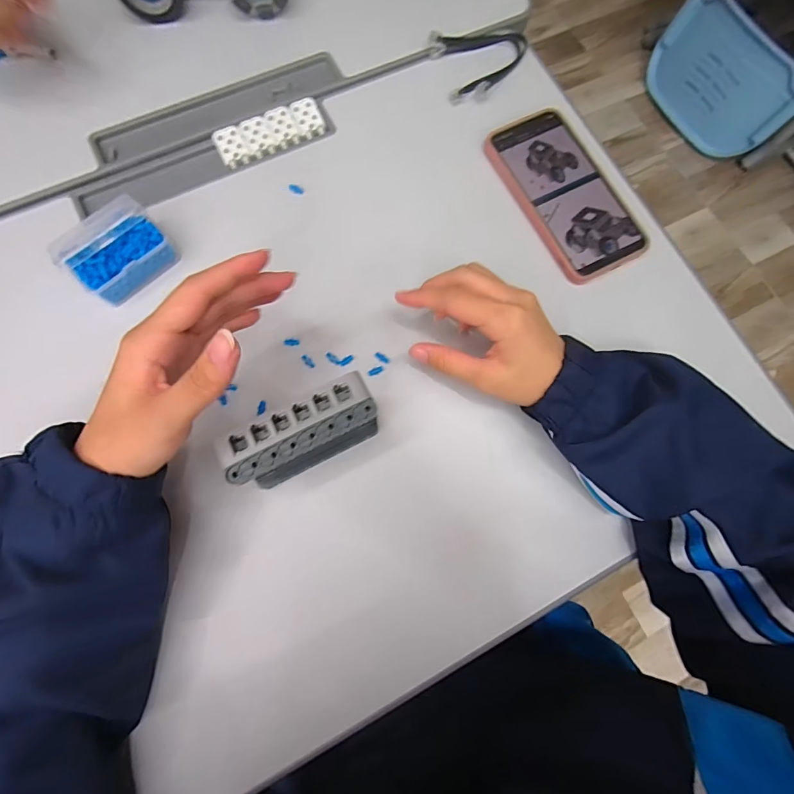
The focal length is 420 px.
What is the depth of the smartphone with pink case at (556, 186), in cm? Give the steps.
Edges: (516, 121), (613, 268)
Real size ~ 16.2 cm
Size in the image = sqrt((613 - 516)**2 + (268 - 121)**2) = 176 px
Distance = focal length * real size / size in the image = 420 * 16.2 / 176 = 38.7 cm
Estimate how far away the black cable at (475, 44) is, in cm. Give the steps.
Edges: (431, 47), (528, 47)
Real size ~ 9.6 cm
Size in the image = 528 - 431 = 97 px
Distance = focal length * real size / size in the image = 420 * 9.6 / 97 = 41.6 cm
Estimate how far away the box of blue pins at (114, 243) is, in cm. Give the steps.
Edges: (77, 281), (153, 221)
Real size ~ 7.8 cm
Size in the image = sqrt((153 - 77)**2 + (281 - 221)**2) = 97 px
Distance = focal length * real size / size in the image = 420 * 7.8 / 97 = 33.8 cm
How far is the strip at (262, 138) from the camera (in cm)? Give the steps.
Edges: (218, 154), (322, 114)
Real size ~ 10.4 cm
Size in the image = sqrt((322 - 218)**2 + (154 - 114)**2) = 111 px
Distance = focal length * real size / size in the image = 420 * 10.4 / 111 = 39.4 cm
